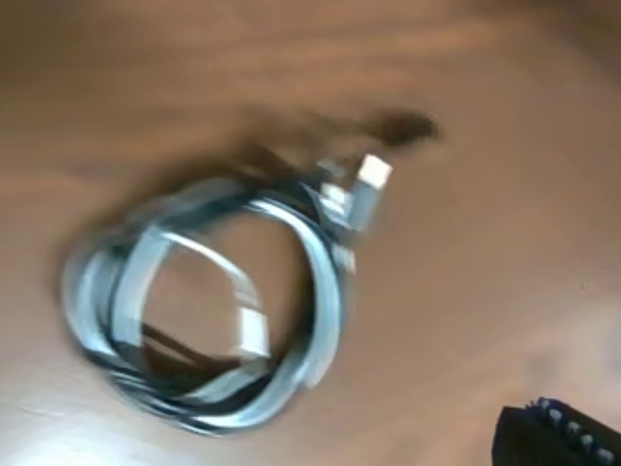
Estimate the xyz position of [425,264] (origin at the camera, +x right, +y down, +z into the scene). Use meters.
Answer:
(0.060, 0.017, 0.330)

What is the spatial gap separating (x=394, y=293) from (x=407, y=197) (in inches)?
2.05

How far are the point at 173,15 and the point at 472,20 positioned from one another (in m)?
0.180

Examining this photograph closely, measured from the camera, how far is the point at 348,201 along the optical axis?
30.9 centimetres

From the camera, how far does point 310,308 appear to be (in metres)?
0.295

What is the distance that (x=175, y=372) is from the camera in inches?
10.28

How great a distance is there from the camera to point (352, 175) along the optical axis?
31.1 cm

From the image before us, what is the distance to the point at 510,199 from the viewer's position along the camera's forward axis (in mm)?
362

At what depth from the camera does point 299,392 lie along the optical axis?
290 mm

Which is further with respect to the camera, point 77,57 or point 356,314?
point 356,314

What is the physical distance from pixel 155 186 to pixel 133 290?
1.87 inches

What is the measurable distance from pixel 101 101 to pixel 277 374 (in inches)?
5.95

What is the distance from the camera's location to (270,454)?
11.06 inches

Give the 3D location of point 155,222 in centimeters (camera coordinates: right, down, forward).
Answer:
(-7.0, -0.4, 26.0)

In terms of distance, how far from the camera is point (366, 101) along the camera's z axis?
1.043 ft

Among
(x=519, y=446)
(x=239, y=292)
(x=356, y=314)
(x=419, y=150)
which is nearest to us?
(x=519, y=446)

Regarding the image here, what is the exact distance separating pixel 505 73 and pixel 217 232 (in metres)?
0.205

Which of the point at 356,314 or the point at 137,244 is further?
the point at 356,314

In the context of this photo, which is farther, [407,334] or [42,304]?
[407,334]

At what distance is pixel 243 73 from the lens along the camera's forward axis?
28.5 cm

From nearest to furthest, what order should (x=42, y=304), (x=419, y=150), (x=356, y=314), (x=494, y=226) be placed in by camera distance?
(x=42, y=304) → (x=356, y=314) → (x=419, y=150) → (x=494, y=226)

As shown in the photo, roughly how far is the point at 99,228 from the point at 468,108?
21.9 cm

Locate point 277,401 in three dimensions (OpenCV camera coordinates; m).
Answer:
(-0.016, 0.081, 0.284)
